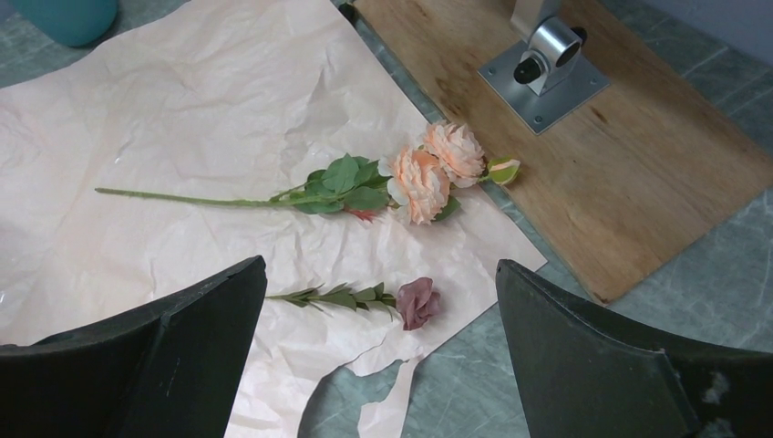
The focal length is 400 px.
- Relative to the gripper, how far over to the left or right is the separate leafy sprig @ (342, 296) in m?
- 0.044 meters left
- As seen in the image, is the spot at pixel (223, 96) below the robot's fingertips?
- no
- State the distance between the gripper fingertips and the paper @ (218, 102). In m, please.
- 0.413 meters
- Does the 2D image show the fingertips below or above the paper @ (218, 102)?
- below
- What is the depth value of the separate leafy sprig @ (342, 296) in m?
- 0.382 meters
